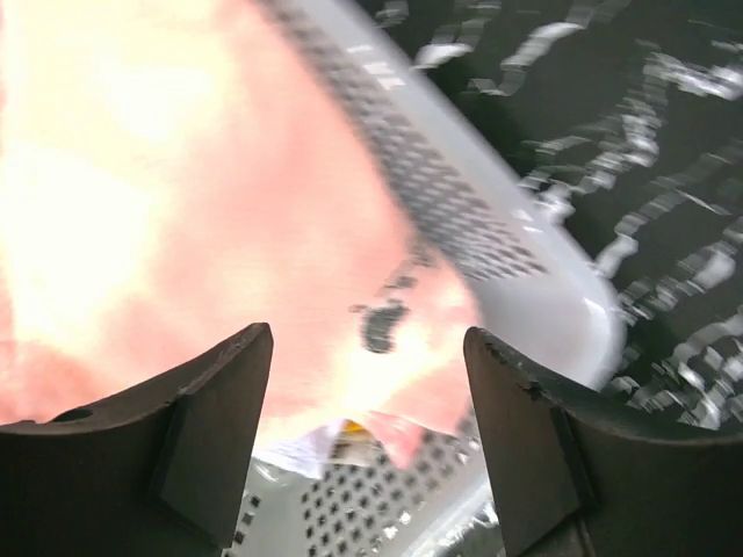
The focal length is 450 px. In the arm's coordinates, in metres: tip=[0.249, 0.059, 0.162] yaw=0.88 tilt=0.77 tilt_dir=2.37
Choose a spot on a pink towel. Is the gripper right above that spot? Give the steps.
Pink towel: pixel (192, 196)
Where the gripper would land: (357, 306)
Error right in the image ≈ -0.073 m
Error up in the image ≈ 0.052 m
Image right, in the arm's axes = (cos(yaw), sin(yaw)) = (cos(0.88), sin(0.88)) = (0.637, 0.771)
Image up, in the arm's axes = (-sin(yaw), cos(yaw)) = (-0.771, 0.637)
Move = error right · image right + error up · image up = -0.073 · (0.637, 0.771) + 0.052 · (-0.771, 0.637) = (-0.087, -0.023) m
Target = tip + move = (0.249, 0.059) + (-0.087, -0.023) = (0.162, 0.036) m
Distance to move = √((-0.087)² + (-0.023)²) = 0.090 m
Lined up (within 0.02 m)? 0.090 ≥ 0.02, so no
